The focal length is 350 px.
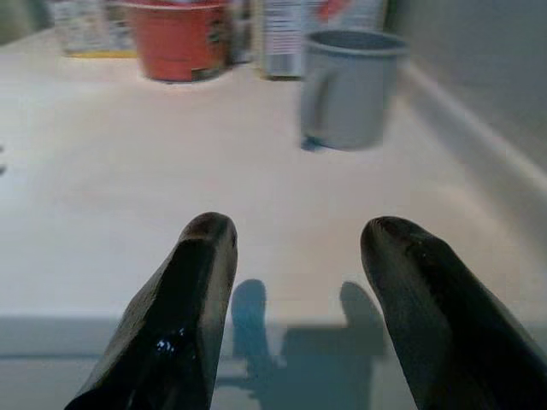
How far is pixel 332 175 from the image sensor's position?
256 mm

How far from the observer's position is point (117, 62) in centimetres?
46.9

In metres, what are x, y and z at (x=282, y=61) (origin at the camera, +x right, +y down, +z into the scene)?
(0.010, -0.166, 0.411)

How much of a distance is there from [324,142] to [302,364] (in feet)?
0.580

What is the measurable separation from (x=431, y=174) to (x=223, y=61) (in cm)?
29.8

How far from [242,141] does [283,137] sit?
3.6cm

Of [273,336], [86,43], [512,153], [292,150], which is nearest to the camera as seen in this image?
[273,336]

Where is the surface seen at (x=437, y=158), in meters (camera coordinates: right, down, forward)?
(0.129, -0.034, 0.274)

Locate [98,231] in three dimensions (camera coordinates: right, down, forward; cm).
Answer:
(-10.3, 1.7, 20.3)

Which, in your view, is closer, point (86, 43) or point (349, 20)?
point (349, 20)

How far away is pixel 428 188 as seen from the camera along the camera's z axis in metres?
0.243

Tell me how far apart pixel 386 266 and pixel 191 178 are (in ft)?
0.608

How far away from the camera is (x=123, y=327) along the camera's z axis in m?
0.063

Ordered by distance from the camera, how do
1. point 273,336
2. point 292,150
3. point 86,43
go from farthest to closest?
1. point 86,43
2. point 292,150
3. point 273,336

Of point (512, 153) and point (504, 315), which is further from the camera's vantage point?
point (512, 153)

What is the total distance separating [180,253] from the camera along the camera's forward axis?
7.7 centimetres

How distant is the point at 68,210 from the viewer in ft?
0.715

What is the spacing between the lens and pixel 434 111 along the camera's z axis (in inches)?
12.50

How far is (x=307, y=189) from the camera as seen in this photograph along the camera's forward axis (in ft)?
0.791

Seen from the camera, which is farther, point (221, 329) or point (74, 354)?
point (74, 354)

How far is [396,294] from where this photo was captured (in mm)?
83

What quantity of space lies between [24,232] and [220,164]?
0.131 meters
